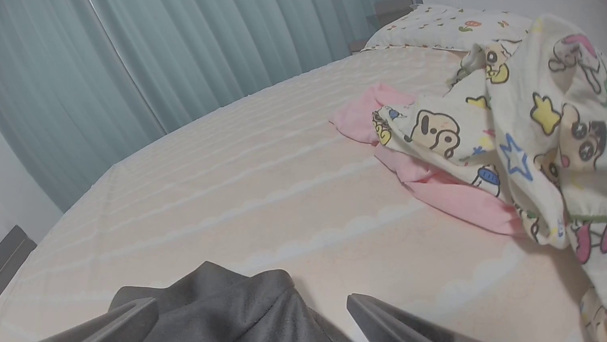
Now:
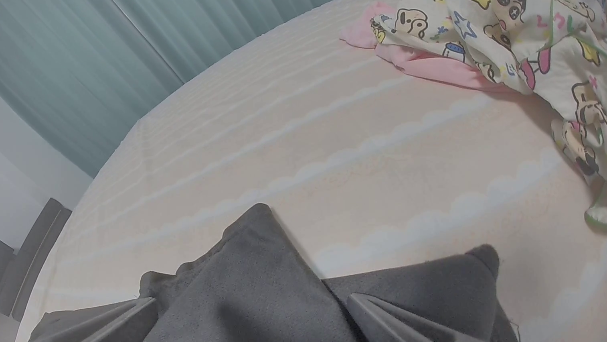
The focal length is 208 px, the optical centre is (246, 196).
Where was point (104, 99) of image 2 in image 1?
[85, 135]
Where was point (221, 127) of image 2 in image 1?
[179, 225]
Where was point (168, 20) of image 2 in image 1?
[160, 67]
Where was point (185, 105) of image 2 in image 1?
[156, 167]
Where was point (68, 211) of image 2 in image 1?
[32, 243]
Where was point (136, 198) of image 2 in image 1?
[79, 285]
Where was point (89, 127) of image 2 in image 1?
[66, 159]
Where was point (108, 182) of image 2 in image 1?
[65, 239]
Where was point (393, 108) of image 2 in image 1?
[397, 265]
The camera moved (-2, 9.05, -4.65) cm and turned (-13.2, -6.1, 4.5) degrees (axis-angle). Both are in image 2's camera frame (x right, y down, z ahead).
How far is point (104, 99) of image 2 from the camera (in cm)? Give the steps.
In image 1: (85, 135)
Lens distortion: too large to triangulate
Estimated depth ≈ 147.8 cm
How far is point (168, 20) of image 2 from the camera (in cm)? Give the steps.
In image 1: (160, 67)
Lens distortion: too large to triangulate
Estimated depth ≈ 105.0 cm
